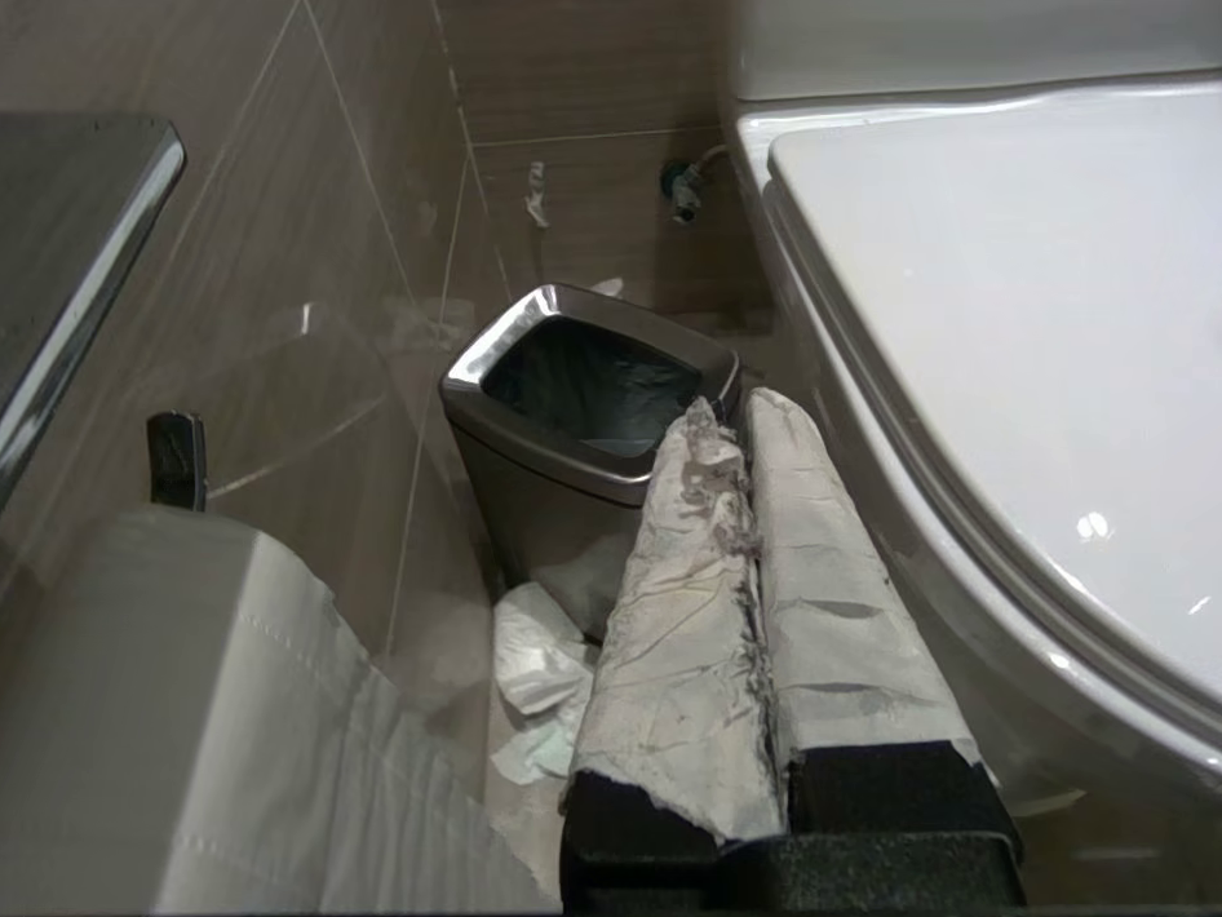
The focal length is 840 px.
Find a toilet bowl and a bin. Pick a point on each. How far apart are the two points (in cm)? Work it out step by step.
Toilet bowl: at (1128, 300), depth ≈ 47.7 cm
Bin: at (571, 384), depth ≈ 80.4 cm
Offset in the image plane ≈ 35.2 cm
Depth offset = 80.4 - 47.7 = 32.7 cm
Straight-line distance = sqrt(offset in the image plane^2 + depth offset^2) = sqrt(35.2^2 + 32.7^2) = 48.0 cm
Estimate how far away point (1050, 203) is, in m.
0.535
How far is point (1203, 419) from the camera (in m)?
0.424
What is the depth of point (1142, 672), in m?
0.370
